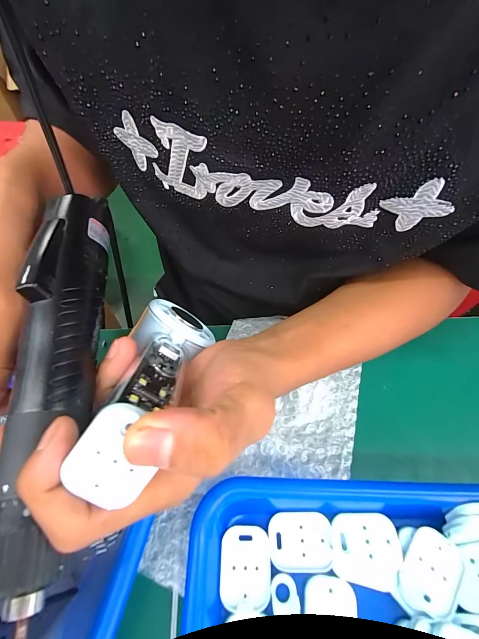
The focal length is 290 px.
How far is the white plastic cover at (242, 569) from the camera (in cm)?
17.6
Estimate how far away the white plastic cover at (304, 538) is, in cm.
18.3
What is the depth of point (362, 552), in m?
0.18
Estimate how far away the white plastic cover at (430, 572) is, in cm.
17.3
